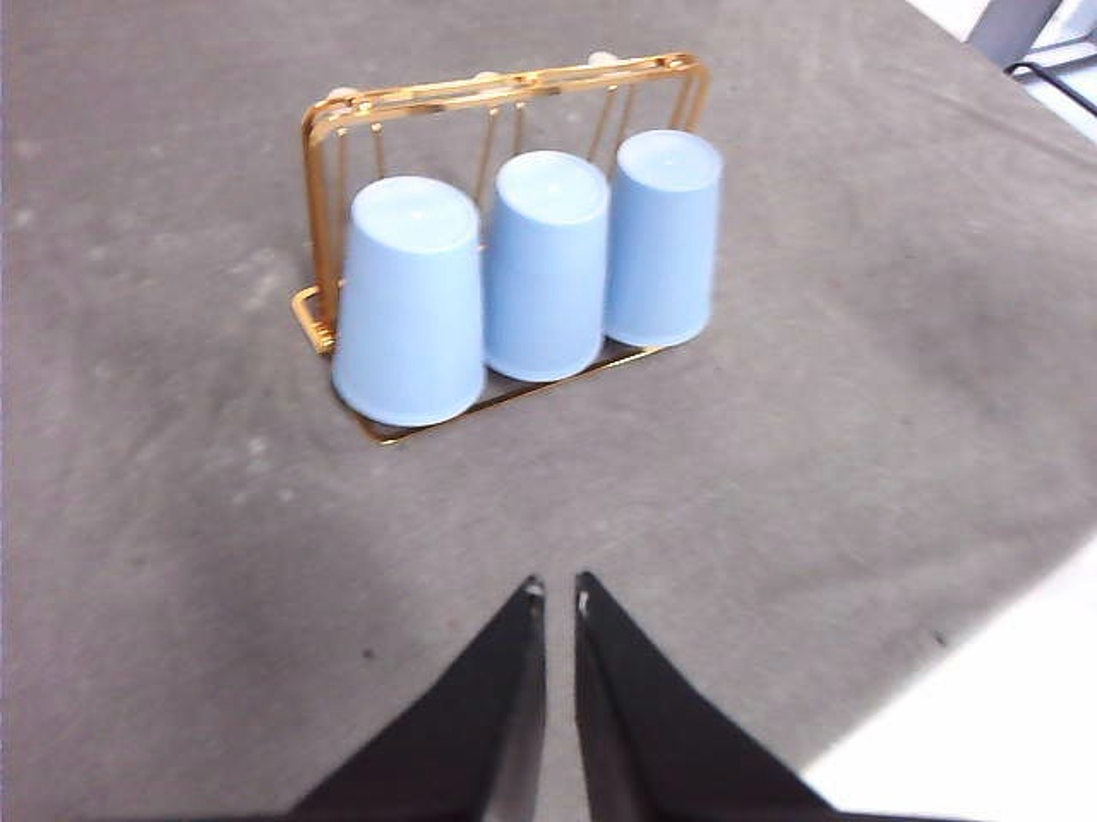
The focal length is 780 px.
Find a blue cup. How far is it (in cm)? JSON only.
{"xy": [408, 343], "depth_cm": 37.5}
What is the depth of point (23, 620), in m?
0.362
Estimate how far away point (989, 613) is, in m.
0.472
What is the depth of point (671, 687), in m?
0.087
